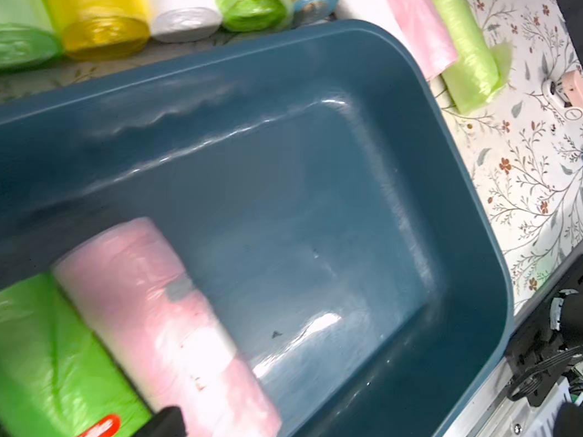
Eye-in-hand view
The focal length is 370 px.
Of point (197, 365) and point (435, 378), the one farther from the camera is point (435, 378).
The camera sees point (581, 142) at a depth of 0.448m.
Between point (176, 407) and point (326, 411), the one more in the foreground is point (176, 407).
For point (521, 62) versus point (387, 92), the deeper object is point (521, 62).
